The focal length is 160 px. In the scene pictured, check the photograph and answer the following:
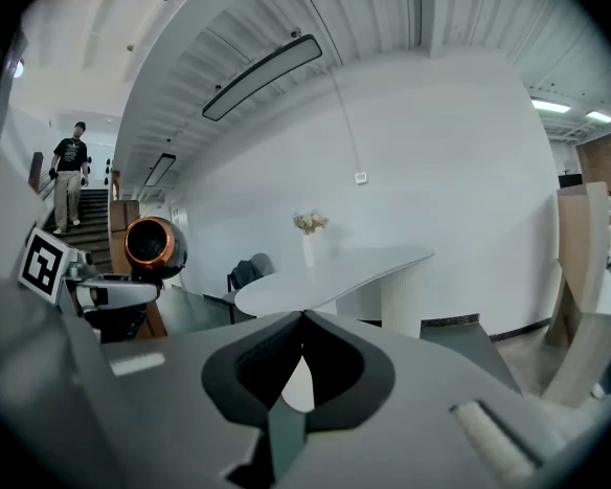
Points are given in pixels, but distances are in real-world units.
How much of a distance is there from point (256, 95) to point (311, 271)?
1.969m

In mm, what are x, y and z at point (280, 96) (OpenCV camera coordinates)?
(-279, -1665, 1369)

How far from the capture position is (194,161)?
2.246 meters

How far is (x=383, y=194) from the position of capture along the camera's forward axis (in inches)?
44.80

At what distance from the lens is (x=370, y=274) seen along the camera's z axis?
64.6 cm

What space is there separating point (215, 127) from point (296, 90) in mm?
1209

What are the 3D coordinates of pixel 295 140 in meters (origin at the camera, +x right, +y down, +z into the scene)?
(-0.099, -1.023, 1.385)

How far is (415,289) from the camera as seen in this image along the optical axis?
873 mm

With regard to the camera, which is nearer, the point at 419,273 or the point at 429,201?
the point at 419,273

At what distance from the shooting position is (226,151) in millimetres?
1835

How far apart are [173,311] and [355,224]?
3.095 meters

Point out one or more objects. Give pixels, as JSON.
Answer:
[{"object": "dryer", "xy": [149, 246]}, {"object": "table", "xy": [325, 270]}]

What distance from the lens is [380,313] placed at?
1263 mm

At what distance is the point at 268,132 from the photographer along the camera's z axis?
4.943 feet

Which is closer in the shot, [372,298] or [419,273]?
[419,273]

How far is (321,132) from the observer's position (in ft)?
4.137

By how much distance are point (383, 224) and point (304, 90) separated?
1.579 meters
